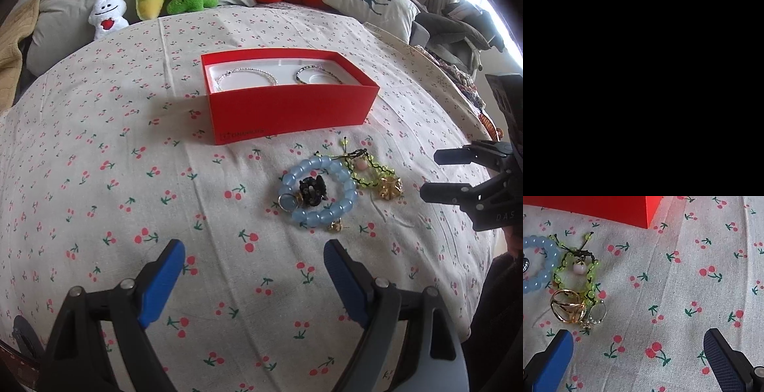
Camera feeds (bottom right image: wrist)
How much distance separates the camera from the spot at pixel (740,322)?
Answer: 144mm
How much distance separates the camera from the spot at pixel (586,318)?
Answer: 149mm
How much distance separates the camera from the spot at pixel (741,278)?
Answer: 153mm
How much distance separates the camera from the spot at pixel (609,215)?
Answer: 171mm
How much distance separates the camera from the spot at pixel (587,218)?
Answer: 180mm
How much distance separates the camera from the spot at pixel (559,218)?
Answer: 183mm
